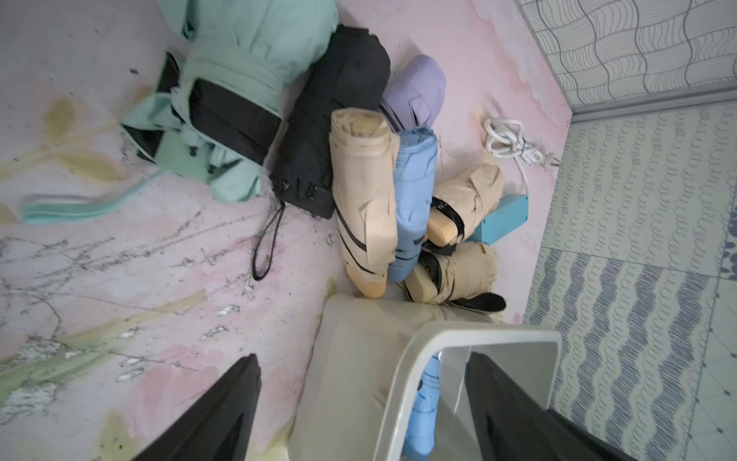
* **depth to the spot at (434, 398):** 310 millimetres
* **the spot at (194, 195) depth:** 202 millimetres
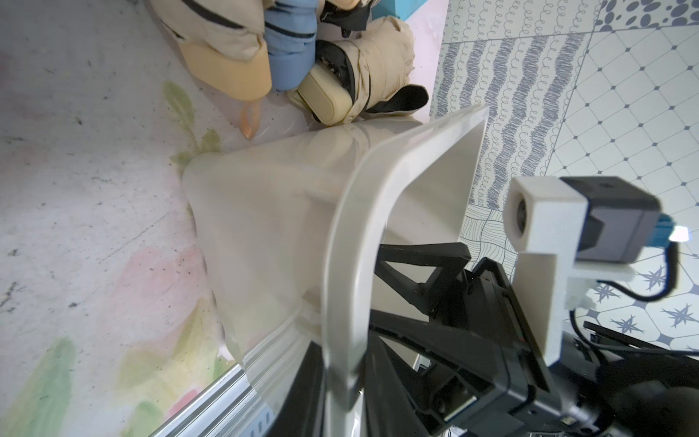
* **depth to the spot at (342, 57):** 204 millimetres
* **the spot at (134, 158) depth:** 137 millimetres
